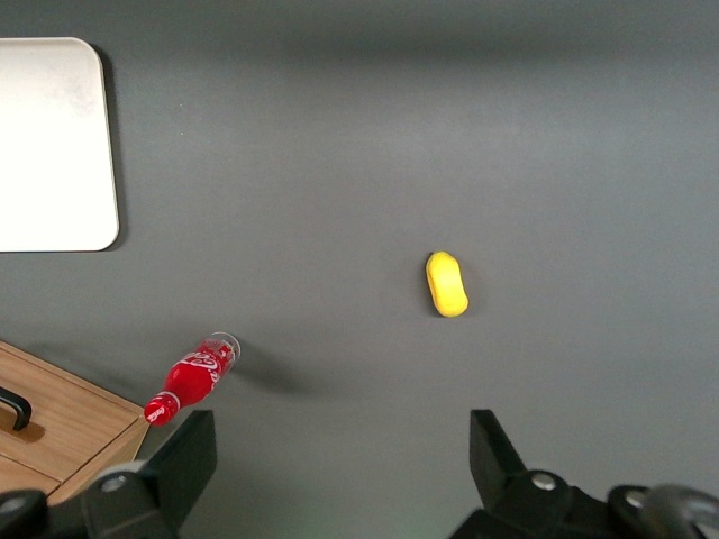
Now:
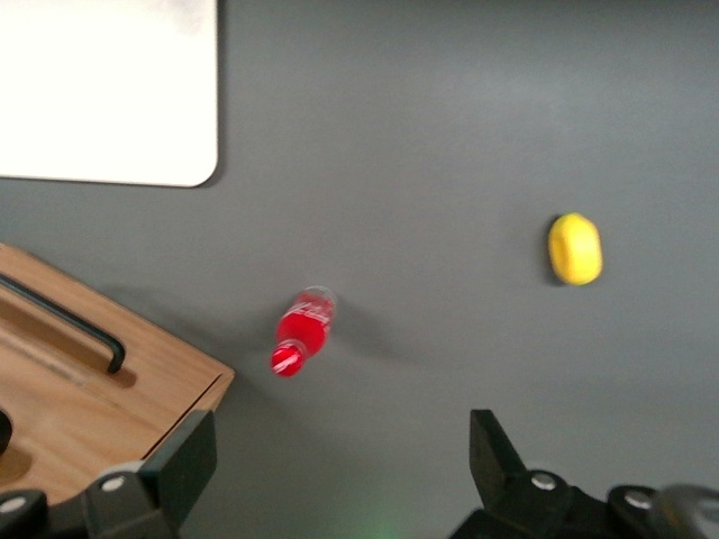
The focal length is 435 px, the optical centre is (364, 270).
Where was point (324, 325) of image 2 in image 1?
[212, 370]
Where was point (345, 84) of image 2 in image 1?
[226, 150]
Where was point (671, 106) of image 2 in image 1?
[523, 147]
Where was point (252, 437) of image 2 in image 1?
hidden
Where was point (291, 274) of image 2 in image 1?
[196, 322]
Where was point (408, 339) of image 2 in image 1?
[309, 374]
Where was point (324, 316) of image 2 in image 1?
[213, 362]
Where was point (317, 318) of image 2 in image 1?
[204, 365]
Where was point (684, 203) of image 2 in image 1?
[547, 233]
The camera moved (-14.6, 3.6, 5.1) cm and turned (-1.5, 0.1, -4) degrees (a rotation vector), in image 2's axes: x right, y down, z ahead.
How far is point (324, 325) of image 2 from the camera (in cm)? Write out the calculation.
Same point in image 1: (212, 370)
Lens distortion: small
Corrected for the turn = (212, 370) rotated by (1.5, -0.1, 4) degrees = (206, 347)
Parallax in x = 206 − 324 = -118 px
Pixels from centre = 206 − 364 = -158 px
Depth = (focal length × move right − pixels from centre × move ahead) ÷ parallax = (435 × (-14.6) − (-158) × 5.1) ÷ (-118) = (-6351 − (-805.8)) ÷ (-118) = -5545.2 ÷ (-118) = 47.0 cm
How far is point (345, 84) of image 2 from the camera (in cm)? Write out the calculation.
Same point in image 1: (226, 150)
Lens distortion: small
Corrected for the turn = (226, 150) rotated by (1.5, -0.1, 4) degrees = (233, 128)
Parallax in x = 233 − 345 = -112 px
Pixels from centre = 233 − 364 = -131 px
Depth = (focal length × move right − pixels from centre × move ahead) ÷ parallax = (435 × (-14.6) − (-131) × 5.1) ÷ (-112) = (-6351 − (-668.1)) ÷ (-112) = -5682.9 ÷ (-112) = 50.7 cm
